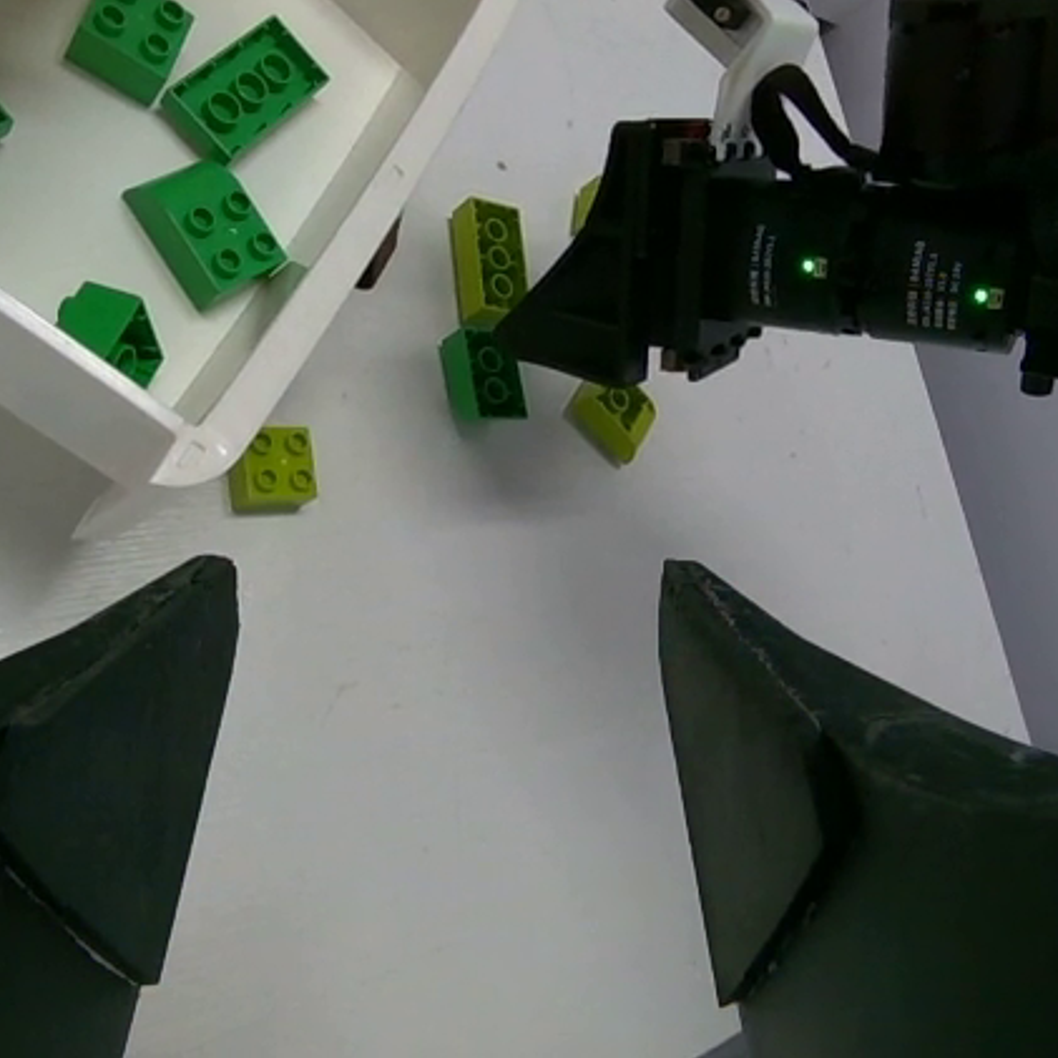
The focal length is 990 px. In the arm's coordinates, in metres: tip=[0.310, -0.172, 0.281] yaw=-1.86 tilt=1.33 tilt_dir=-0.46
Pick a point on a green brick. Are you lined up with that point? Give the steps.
Green brick: at (199, 214)
Where the gripper would land, going straight down: (28, 745)
Gap right in the image ~ 0.002 m
Gap up in the image ~ 0.162 m
Image right, in the arm's axes = (cos(yaw), sin(yaw)) = (cos(-1.86), sin(-1.86)) = (-0.285, -0.958)
Image up, in the arm's axes = (-sin(yaw), cos(yaw)) = (0.958, -0.285)
Move = gap right * image right + gap up * image up = 0.002 * (-0.285, -0.958) + 0.162 * (0.958, -0.285) = (0.155, -0.048) m
Goal = tip + move = (0.310, -0.172) + (0.155, -0.048) = (0.465, -0.220) m
Length of the move = sqrt(0.155**2 + (-0.048)**2) = 0.162 m
Lined up (within 0.02 m)? 0.162 >= 0.02, so no
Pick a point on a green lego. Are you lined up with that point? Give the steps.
Green lego: at (260, 76)
Where the gripper would land, going straight down: (28, 745)
Gap right in the image ~ 0.017 m
Gap up in the image ~ 0.233 m
Image right, in the arm's axes = (cos(yaw), sin(yaw)) = (cos(-1.86), sin(-1.86)) = (-0.285, -0.958)
Image up, in the arm's axes = (-sin(yaw), cos(yaw)) = (0.958, -0.285)
Move = gap right * image right + gap up * image up = 0.017 * (-0.285, -0.958) + 0.233 * (0.958, -0.285) = (0.218, -0.083) m
Goal = tip + move = (0.310, -0.172) + (0.218, -0.083) = (0.528, -0.255) m
Length of the move = sqrt(0.218**2 + (-0.083)**2) = 0.233 m
Lined up (within 0.02 m)? 0.233 >= 0.02, so no
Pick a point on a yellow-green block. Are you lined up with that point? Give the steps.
Yellow-green block: at (611, 415)
Where the gripper would land, going straight down: (28, 745)
Gap right in the image ~ 0.257 m
Gap up in the image ~ 0.188 m
Image right, in the arm's axes = (cos(yaw), sin(yaw)) = (cos(-1.86), sin(-1.86)) = (-0.285, -0.958)
Image up, in the arm's axes = (-sin(yaw), cos(yaw)) = (0.958, -0.285)
Move = gap right * image right + gap up * image up = 0.257 * (-0.285, -0.958) + 0.188 * (0.958, -0.285) = (0.107, -0.300) m
Goal = tip + move = (0.310, -0.172) + (0.107, -0.300) = (0.417, -0.472) m
Length of the move = sqrt(0.107**2 + (-0.300)**2) = 0.319 m
Lined up (within 0.02 m)? 0.319 >= 0.02, so no
